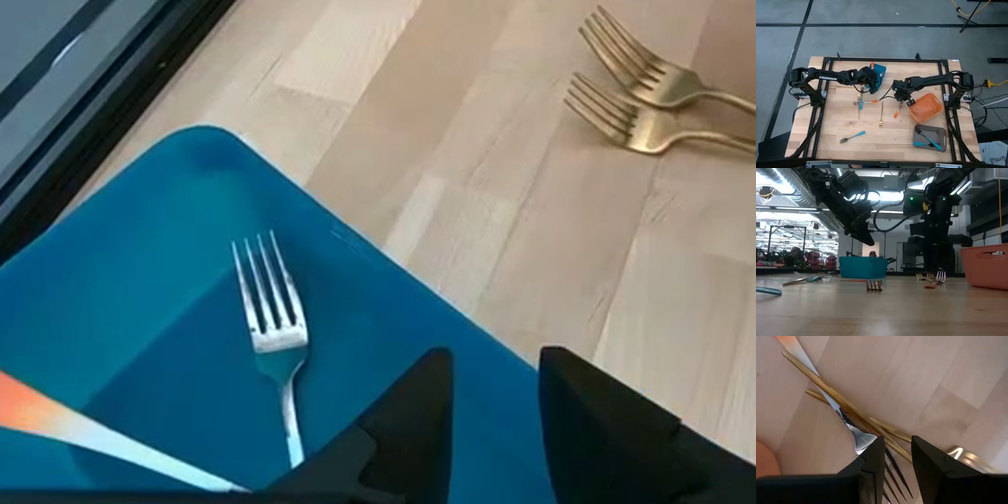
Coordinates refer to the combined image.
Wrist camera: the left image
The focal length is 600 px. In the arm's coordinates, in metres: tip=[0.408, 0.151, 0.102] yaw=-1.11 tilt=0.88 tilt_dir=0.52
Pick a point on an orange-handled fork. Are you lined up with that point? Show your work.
Orange-handled fork: pixel (8, 411)
Where the gripper would land if it went straight down: (493, 482)
Error right in the image ≈ -0.138 m
Error up in the image ≈ 0.012 m
Image right, in the arm's axes = (cos(yaw), sin(yaw)) = (cos(-1.11), sin(-1.11)) = (0.445, -0.896)
Image up, in the arm's axes = (-sin(yaw), cos(yaw)) = (0.896, 0.445)
Move = error right × image right + error up × image up = -0.138 × (0.445, -0.896) + 0.012 × (0.896, 0.445) = (-0.051, 0.129) m
Target = tip + move = (0.408, 0.151) + (-0.051, 0.129) = (0.357, 0.280) m
Length of the move = √((-0.051)² + 0.129²) = 0.139 m
Lined up (within 0.02 m)? 0.139 ≥ 0.02, so no
